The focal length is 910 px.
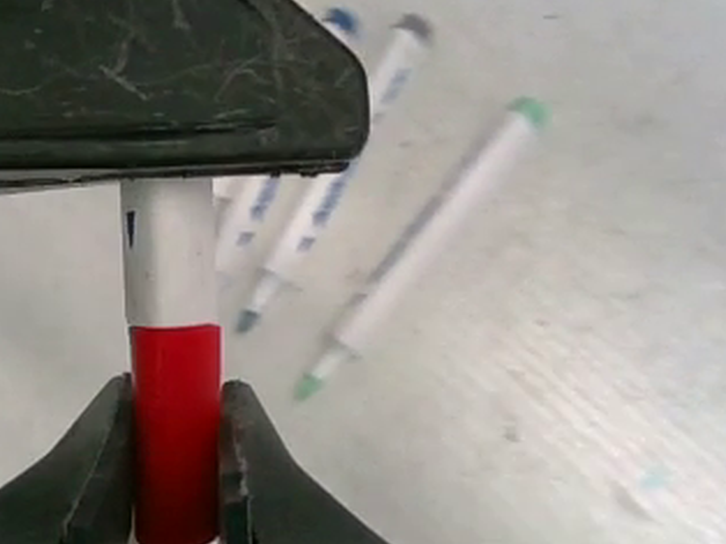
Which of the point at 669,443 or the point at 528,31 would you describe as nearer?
the point at 669,443

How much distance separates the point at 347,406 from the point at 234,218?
68 millimetres

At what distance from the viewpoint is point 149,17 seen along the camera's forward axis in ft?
0.35

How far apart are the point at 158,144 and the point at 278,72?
0.02 metres

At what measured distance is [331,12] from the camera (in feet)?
0.97

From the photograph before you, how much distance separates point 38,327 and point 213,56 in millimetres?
209

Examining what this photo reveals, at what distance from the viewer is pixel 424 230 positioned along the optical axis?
278mm

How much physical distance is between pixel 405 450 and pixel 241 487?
0.18 meters

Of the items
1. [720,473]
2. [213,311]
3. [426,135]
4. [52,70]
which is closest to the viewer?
[52,70]

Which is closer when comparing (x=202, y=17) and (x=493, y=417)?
(x=202, y=17)

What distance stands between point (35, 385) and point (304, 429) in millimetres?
92

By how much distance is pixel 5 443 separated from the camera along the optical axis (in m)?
0.29

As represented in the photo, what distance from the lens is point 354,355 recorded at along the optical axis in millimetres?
278

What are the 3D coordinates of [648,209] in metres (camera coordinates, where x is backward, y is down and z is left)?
(-0.281, -0.018, -0.082)

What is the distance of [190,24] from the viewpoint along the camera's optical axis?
10.9cm

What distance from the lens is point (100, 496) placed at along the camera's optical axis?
0.304ft

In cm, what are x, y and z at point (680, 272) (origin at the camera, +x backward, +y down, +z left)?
(-27.7, 0.0, -9.0)

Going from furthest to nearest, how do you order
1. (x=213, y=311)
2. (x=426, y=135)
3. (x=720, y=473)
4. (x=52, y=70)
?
(x=426, y=135) → (x=720, y=473) → (x=213, y=311) → (x=52, y=70)

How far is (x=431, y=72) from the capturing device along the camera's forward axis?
0.29 meters

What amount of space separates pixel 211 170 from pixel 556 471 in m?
0.19

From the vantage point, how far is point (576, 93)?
0.29m

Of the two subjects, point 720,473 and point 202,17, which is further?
point 720,473

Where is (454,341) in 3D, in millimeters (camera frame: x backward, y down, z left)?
(-280, 21, -27)
